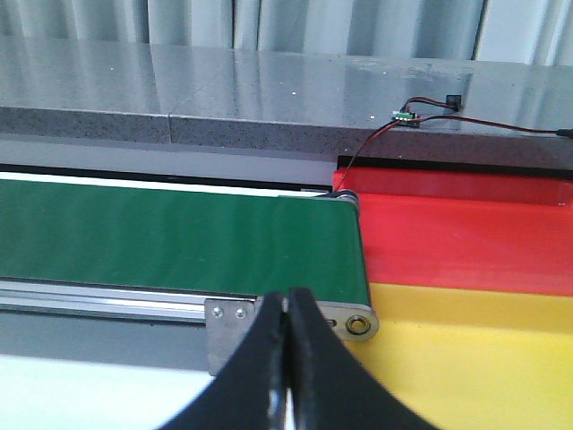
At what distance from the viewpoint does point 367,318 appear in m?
0.285

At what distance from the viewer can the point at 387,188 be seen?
1.930ft

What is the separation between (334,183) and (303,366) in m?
0.494

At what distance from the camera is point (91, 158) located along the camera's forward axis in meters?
0.615

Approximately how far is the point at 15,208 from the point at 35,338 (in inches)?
4.60

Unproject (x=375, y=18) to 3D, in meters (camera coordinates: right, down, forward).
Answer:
(0.235, -0.475, 1.132)

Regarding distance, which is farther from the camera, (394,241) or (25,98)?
(25,98)

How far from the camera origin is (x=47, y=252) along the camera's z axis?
1.087 feet

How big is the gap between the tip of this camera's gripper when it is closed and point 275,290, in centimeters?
18.5

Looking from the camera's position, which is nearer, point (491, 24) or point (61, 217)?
point (61, 217)

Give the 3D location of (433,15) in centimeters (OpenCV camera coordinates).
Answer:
(37.9, -47.6, 112.1)

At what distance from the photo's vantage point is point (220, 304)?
29.2cm

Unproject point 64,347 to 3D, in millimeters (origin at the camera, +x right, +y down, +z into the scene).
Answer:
(-167, 109, 340)

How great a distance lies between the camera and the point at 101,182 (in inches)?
23.57

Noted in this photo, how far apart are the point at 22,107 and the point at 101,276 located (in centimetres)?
38.9

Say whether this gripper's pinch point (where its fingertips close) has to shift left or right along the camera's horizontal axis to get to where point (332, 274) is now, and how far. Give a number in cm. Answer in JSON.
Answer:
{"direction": "right", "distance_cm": 3.2}

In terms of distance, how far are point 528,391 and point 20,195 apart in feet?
1.471

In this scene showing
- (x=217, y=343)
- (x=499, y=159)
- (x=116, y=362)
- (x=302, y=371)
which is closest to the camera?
(x=302, y=371)

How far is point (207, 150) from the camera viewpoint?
1.937 ft

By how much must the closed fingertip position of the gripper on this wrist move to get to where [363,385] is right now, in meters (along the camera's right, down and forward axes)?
(0.010, -0.003, -0.045)

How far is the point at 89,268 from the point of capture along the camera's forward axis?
315 mm

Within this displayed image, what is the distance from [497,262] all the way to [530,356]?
0.131 metres

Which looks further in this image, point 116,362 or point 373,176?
point 373,176

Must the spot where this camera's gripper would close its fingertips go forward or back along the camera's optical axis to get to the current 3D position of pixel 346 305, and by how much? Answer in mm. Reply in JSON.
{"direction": "forward", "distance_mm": 169}

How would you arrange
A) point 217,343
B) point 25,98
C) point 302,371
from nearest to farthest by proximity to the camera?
point 302,371 → point 217,343 → point 25,98

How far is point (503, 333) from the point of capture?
363mm

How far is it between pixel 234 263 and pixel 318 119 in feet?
1.001
